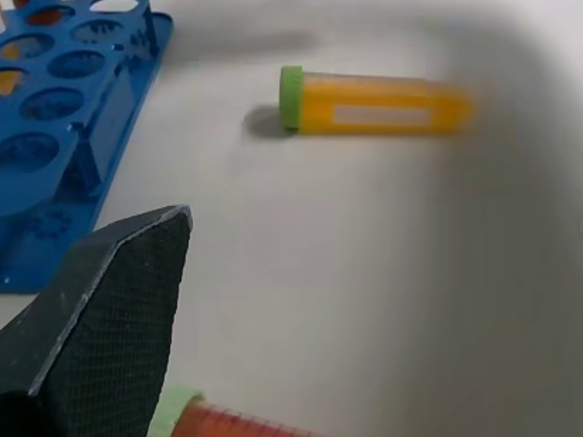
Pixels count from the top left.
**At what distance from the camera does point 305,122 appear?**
26.3 cm

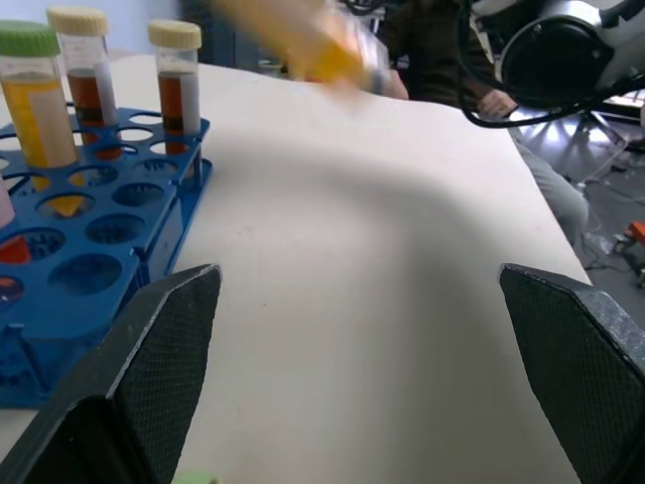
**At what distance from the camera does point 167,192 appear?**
23.3 cm

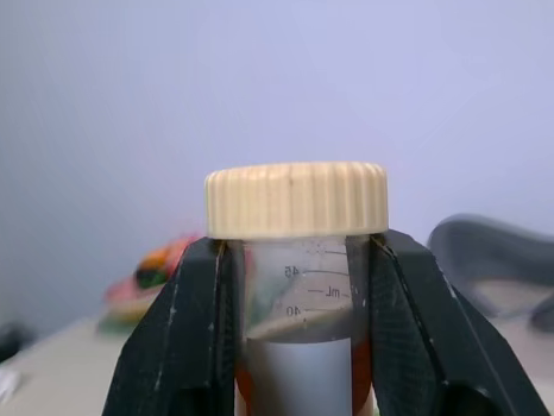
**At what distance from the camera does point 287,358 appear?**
7.9 cm

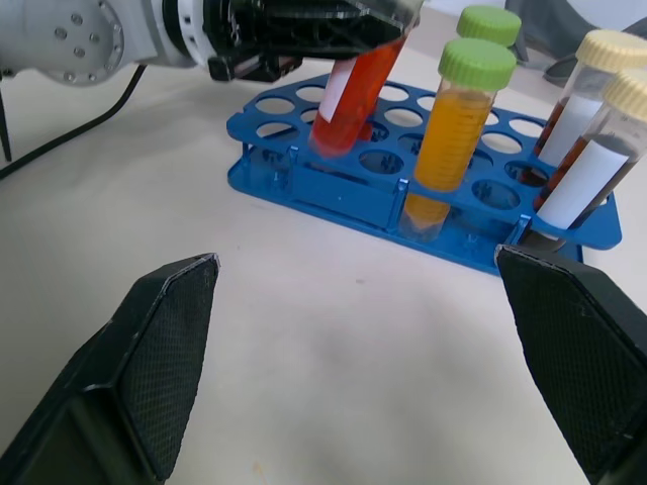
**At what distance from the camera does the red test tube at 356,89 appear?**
20.4 cm

